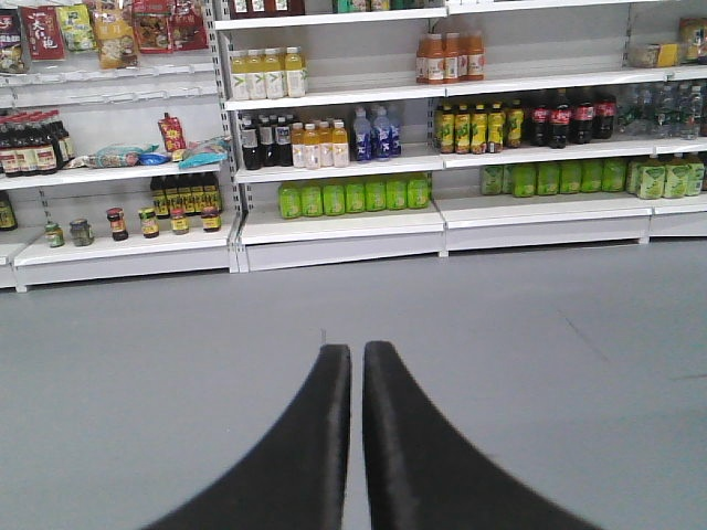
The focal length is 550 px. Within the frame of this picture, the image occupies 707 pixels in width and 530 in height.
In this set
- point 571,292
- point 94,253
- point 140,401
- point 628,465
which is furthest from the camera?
point 94,253

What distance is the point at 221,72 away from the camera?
7.746 feet

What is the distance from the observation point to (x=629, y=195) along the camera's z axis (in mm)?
2465

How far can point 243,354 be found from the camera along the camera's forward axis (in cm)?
179.0

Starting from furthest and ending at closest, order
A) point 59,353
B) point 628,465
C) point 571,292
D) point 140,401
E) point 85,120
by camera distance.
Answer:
point 85,120, point 571,292, point 59,353, point 140,401, point 628,465

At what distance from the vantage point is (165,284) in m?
2.29

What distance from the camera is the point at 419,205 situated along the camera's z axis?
2.48m

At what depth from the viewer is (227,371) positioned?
1.71m

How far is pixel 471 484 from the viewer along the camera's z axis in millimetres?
68

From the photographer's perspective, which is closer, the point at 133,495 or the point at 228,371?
the point at 133,495

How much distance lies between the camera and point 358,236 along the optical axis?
2323mm

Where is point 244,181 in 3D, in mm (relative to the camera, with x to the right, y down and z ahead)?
(-450, -279, 2300)

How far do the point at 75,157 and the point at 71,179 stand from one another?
27.6 cm

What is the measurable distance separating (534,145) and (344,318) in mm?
1166

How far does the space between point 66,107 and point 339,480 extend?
271.0cm

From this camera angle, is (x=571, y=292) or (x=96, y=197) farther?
(x=96, y=197)

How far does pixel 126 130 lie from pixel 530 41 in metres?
1.83

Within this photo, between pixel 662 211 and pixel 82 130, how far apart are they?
2.53m

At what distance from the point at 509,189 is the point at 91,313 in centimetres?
186.7

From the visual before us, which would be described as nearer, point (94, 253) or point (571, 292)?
point (571, 292)

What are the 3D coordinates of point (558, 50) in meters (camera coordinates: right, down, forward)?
(0.911, -0.874, 2.430)

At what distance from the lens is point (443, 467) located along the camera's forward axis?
7.2 centimetres

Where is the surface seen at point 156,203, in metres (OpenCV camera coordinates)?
(-0.855, -0.194, 2.405)
